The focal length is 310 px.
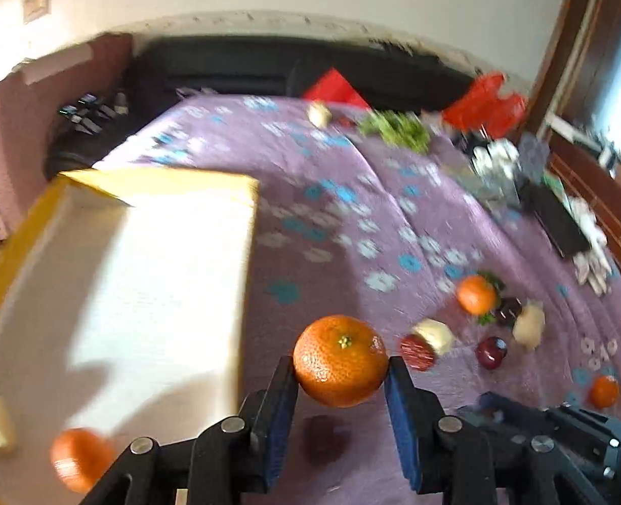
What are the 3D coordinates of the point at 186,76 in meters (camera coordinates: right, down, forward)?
(-0.604, -0.843, 1.232)

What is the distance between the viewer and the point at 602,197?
764 mm

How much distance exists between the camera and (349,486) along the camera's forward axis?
0.144 meters

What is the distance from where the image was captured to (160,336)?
199mm

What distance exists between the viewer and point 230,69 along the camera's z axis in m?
1.241

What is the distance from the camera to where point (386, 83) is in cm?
129.6

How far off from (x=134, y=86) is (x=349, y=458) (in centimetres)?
169.3

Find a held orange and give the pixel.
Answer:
[341,361]

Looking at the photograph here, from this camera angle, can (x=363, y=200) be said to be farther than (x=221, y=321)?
Yes

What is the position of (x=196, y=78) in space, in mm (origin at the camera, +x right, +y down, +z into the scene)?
(-552, -827, 1241)

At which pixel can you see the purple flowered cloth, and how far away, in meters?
[344, 227], 0.320 meters

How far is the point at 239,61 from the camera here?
4.034 ft

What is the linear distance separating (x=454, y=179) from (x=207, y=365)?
0.427 m

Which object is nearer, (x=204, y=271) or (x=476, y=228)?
(x=204, y=271)

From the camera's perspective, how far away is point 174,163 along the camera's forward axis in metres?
0.384

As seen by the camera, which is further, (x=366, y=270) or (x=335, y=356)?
(x=366, y=270)

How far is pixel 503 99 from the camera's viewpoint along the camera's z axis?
0.974 meters

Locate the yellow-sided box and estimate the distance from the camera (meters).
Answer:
(106, 298), 0.211 meters

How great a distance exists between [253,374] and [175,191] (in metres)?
0.201

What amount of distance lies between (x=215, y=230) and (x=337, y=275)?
12.4 centimetres
